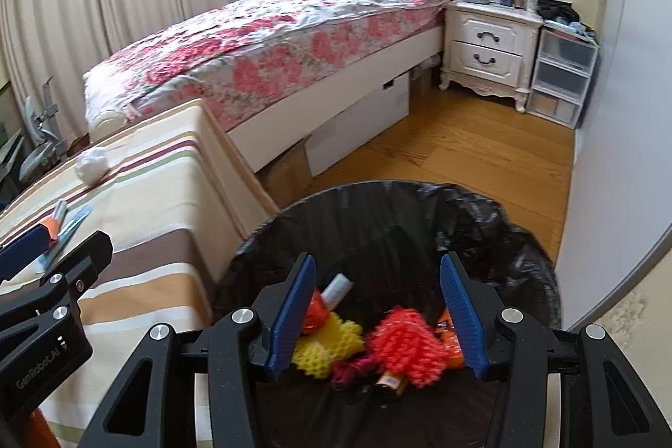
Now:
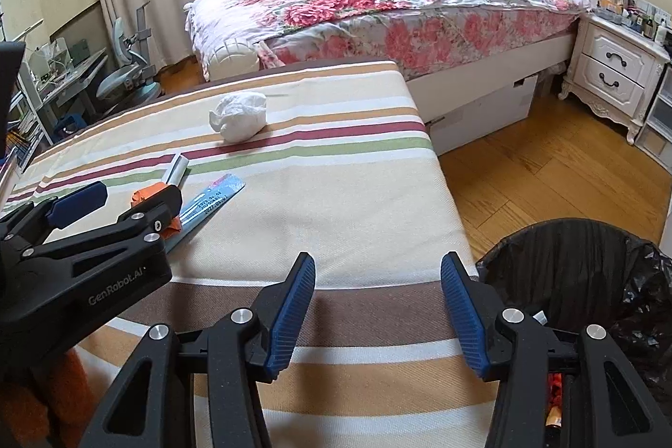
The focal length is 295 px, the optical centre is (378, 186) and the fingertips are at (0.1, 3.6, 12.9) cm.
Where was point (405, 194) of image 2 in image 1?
[161, 189]
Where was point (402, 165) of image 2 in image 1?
[168, 170]
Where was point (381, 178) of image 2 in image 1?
[153, 183]
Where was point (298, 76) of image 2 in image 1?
[135, 128]
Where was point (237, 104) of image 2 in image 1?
[86, 157]
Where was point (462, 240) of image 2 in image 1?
[185, 208]
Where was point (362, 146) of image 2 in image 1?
[152, 166]
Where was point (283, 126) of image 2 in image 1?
[117, 166]
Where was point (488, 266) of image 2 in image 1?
[258, 237]
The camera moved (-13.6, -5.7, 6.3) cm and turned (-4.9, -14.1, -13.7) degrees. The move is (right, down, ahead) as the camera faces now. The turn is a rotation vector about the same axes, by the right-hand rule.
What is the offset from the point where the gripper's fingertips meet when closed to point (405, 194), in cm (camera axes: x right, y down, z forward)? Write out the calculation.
Match in image 1: (161, 189)
Lens distortion: too large to triangulate
Estimated depth ≈ 16.9 cm
Right of the camera = (x − centre x) × depth / focal length = (405 − 378) × 16.9 / 295 = 1.5 cm
Down from the camera = (y − centre y) × depth / focal length = (194 − 186) × 16.9 / 295 = 0.5 cm
From the fingertips = (right, down, depth) − fingertips = (1.5, 0.5, 16.9) − (0.1, 3.6, 12.9) = (1.4, -3.1, 4.0) cm
Is that point where the fingertips would close? no
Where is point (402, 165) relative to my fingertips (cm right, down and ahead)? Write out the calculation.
Match in image 1: (168, 170)
Lens distortion: too large to triangulate
Estimated depth ≈ 18.6 cm
Right of the camera = (x − centre x) × depth / focal length = (402 − 378) × 18.6 / 295 = 1.5 cm
Down from the camera = (y − centre y) × depth / focal length = (165 − 186) × 18.6 / 295 = -1.3 cm
From the fingertips = (right, down, depth) − fingertips = (1.5, -1.3, 18.6) − (0.1, 3.6, 12.9) = (1.4, -4.9, 5.7) cm
Is that point where the fingertips would close? no
